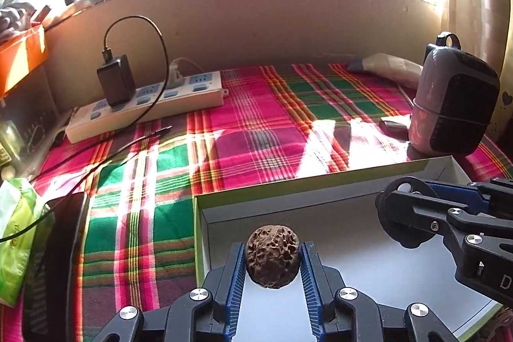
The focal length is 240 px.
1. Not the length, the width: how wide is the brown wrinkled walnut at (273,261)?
Around 1.0 in, I'd say.
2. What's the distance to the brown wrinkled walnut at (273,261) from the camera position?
Roughly 3.9 in.
